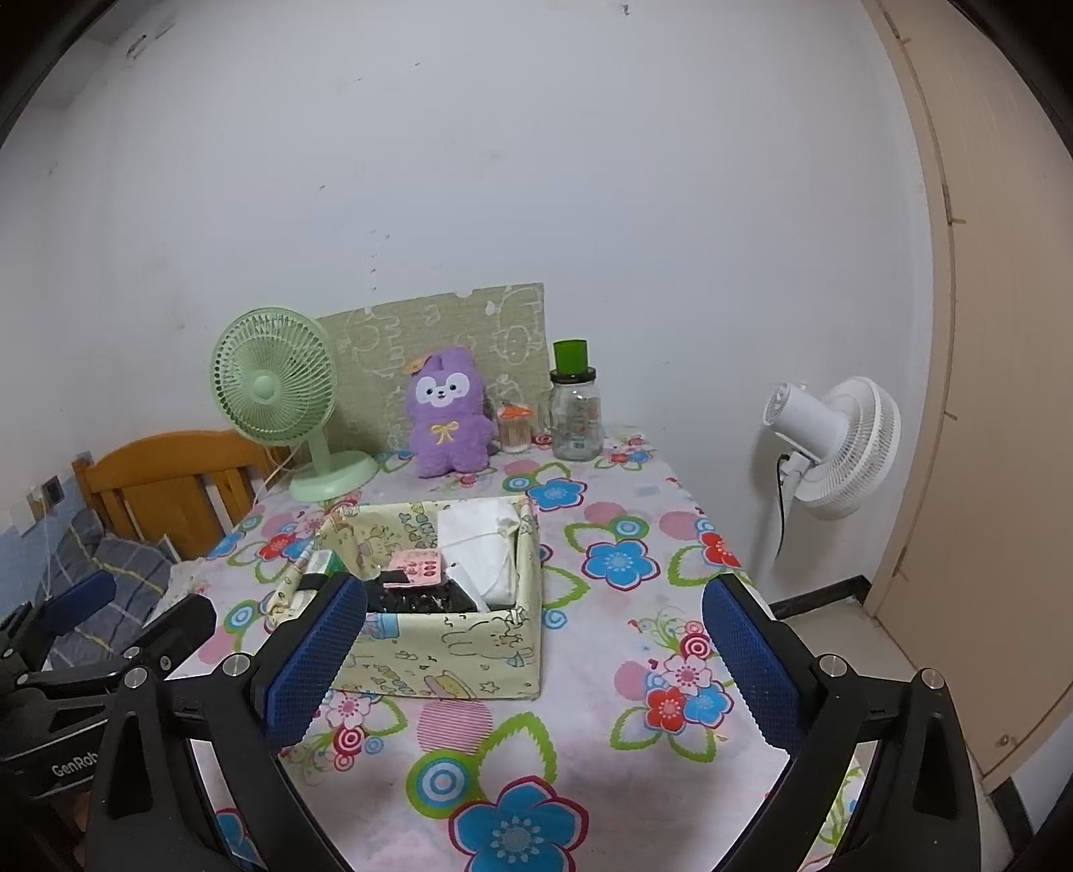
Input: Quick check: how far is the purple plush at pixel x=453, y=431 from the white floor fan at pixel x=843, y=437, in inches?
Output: Roughly 27.9in in a straight line.
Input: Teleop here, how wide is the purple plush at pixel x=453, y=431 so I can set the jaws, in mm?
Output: Somewhere near 129mm.
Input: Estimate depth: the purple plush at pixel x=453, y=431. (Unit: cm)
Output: 65.5cm from the camera.
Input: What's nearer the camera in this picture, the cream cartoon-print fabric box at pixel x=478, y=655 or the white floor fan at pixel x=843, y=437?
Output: The cream cartoon-print fabric box, by the look of it.
